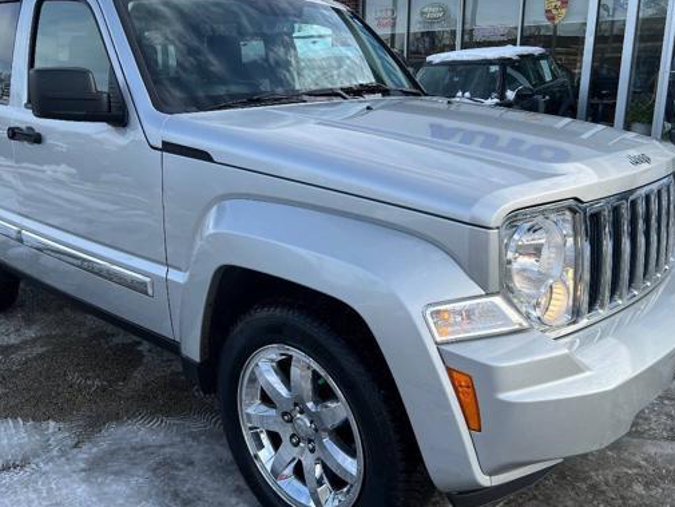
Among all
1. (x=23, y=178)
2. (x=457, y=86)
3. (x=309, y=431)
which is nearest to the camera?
(x=309, y=431)

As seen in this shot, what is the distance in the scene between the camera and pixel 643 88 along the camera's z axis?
35.4 ft

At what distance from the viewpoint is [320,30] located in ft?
11.3

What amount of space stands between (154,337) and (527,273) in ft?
5.26

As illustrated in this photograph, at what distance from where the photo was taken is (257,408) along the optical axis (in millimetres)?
2467

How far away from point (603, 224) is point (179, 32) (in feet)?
6.04

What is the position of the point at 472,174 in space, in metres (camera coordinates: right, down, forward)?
(0.38, -0.22, 1.98)

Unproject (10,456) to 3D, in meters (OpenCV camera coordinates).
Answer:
(-1.38, 0.86, 2.91)

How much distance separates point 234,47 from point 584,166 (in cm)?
158

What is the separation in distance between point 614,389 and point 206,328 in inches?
54.4

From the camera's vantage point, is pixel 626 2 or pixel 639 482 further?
pixel 626 2

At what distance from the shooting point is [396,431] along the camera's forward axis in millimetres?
1992

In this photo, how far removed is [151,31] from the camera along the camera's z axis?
2819 mm

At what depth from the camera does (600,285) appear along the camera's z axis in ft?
6.99

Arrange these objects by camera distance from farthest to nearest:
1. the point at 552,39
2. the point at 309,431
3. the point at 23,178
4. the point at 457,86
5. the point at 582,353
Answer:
the point at 552,39
the point at 457,86
the point at 23,178
the point at 309,431
the point at 582,353

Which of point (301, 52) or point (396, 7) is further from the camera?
point (396, 7)

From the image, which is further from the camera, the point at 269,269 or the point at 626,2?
the point at 626,2

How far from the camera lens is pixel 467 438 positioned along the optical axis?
1.84 metres

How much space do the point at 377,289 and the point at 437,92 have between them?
28.6ft

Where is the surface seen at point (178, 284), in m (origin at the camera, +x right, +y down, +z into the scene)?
(-0.60, 0.12, 2.60)

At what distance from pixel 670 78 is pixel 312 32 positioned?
8742 millimetres

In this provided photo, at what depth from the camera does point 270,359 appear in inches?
92.6

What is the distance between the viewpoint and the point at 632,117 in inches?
431
